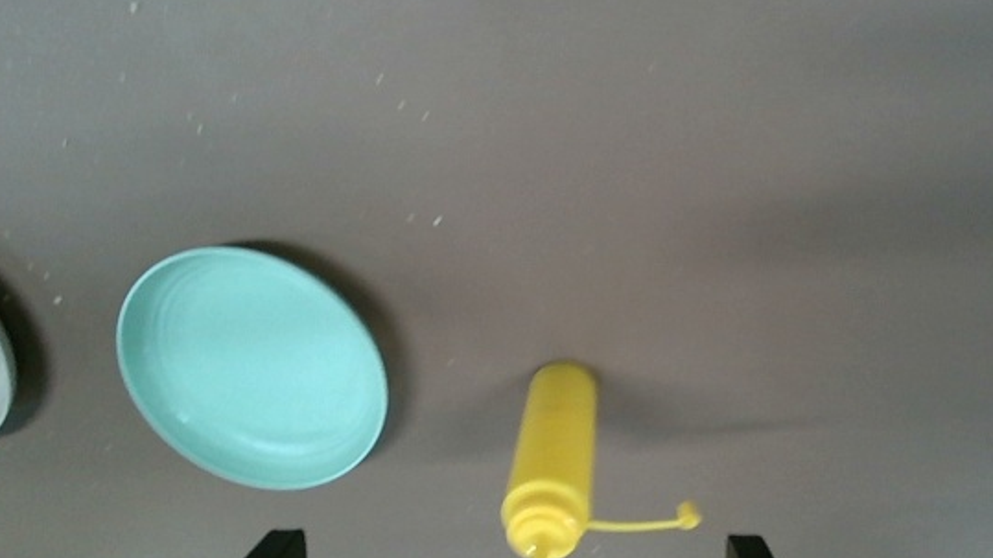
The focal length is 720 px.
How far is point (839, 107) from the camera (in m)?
0.416
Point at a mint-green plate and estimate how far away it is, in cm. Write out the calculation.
Location: (253, 369)
Opposite edges: (123, 304), (379, 432)
Size in pixels = √((379 - 123)² + (432 - 304)²) = 286 px
Real size ≈ 19.8 cm
Distance from the camera = focal length × real size / size in pixels = 720 × 19.8 / 286 = 49.8 cm
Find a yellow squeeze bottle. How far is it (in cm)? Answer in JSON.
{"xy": [548, 520], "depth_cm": 37.6}
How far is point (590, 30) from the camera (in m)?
0.412
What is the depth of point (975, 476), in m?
0.511
